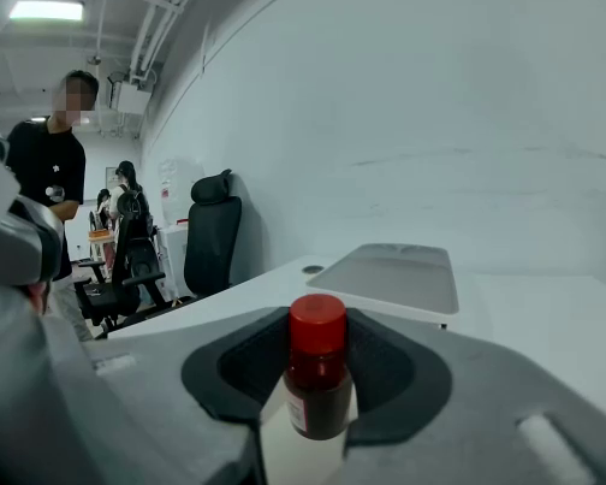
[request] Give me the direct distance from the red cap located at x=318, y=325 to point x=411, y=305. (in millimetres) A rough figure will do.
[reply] 144
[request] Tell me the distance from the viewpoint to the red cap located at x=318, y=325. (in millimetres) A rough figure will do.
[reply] 95
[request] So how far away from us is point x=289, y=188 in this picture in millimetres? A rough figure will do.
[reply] 684
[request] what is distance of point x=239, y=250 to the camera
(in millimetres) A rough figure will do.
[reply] 1008
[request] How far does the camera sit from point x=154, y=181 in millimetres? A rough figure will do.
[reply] 2395
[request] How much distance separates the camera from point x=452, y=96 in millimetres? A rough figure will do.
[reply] 280
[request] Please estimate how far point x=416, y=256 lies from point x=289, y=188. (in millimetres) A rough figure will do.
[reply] 519
